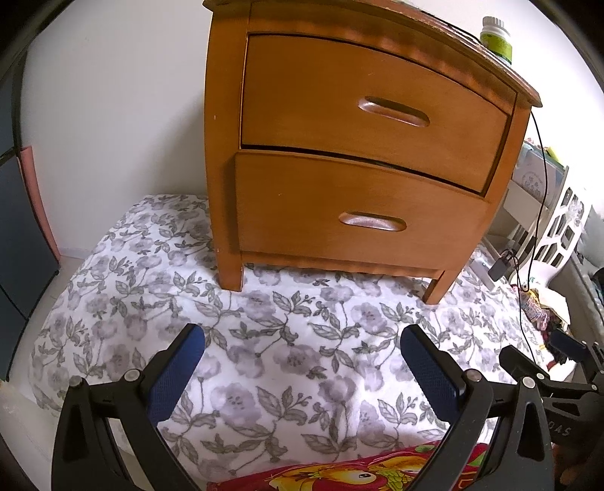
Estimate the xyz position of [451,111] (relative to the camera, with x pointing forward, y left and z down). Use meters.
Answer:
(0.213, -0.201, -0.198)

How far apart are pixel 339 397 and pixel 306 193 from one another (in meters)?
0.291

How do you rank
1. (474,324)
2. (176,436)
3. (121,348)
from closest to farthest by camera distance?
(176,436) → (121,348) → (474,324)

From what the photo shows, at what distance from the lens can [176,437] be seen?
0.211 metres

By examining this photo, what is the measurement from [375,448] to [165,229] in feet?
2.135

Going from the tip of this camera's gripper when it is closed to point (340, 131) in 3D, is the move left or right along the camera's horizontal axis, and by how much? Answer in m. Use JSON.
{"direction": "right", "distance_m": 0.049}

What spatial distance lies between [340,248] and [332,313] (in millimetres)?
135

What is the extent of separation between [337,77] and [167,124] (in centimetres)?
66.1

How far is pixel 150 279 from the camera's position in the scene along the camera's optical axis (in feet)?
1.334

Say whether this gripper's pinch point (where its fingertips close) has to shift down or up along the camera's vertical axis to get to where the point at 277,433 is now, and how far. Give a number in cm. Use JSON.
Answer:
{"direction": "down", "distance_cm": 20.0}

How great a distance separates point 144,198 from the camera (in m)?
0.649

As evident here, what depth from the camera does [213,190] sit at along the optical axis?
291 mm

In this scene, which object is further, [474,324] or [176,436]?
[474,324]

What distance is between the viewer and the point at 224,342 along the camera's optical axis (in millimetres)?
341

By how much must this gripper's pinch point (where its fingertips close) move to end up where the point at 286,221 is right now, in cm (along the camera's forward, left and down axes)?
(18.1, 2.0, -8.5)

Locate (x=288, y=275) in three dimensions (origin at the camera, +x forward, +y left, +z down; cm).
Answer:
(47.0, 2.6, 3.4)

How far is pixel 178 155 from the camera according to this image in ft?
2.160

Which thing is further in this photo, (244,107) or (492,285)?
(492,285)

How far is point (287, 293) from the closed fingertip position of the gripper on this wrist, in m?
0.306

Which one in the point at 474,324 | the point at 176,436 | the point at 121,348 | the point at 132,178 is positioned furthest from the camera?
the point at 132,178

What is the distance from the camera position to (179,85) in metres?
0.503

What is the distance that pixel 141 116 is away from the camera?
54.3 centimetres

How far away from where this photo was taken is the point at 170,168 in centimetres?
68.7

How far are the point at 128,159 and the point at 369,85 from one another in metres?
0.871

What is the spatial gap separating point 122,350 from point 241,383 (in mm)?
218

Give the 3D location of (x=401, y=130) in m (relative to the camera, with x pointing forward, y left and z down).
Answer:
(0.245, -0.129, -0.166)

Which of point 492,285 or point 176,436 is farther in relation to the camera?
point 492,285
